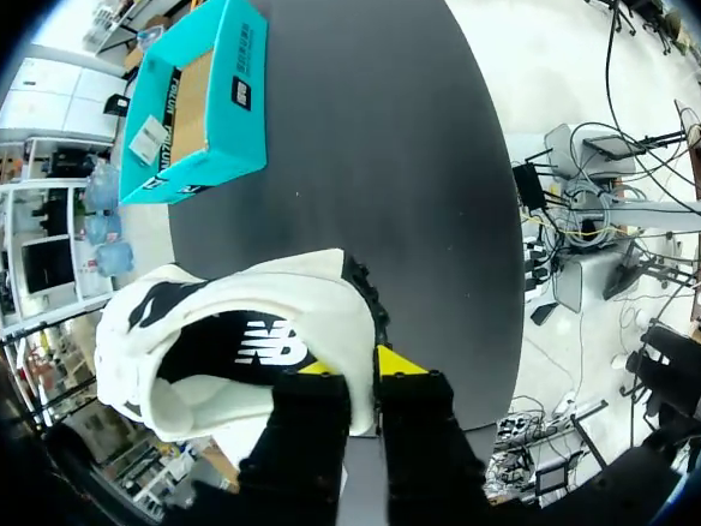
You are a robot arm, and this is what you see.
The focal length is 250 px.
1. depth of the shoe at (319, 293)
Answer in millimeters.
117 mm
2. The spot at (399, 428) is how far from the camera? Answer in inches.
2.5 in
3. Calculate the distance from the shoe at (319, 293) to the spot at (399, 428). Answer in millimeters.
70 mm
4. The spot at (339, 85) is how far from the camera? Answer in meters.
0.359 m
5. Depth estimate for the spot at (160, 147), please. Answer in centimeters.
41.5 cm
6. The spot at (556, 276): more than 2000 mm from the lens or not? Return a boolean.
false
